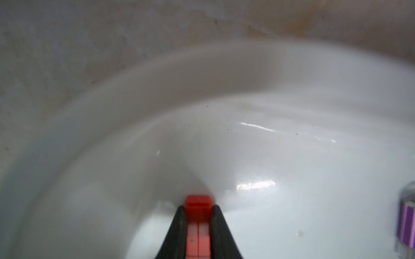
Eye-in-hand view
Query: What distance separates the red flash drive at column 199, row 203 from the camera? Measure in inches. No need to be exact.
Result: It's about 3 in away.
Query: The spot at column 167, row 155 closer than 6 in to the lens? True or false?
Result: true
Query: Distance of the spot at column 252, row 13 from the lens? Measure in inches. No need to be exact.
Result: 3 in or so.
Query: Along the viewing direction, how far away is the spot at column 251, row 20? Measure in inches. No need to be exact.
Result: I'd say 3 in.
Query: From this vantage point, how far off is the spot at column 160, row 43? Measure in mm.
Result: It's 76 mm away.
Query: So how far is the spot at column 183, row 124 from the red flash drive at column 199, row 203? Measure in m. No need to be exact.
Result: I get 0.04 m.
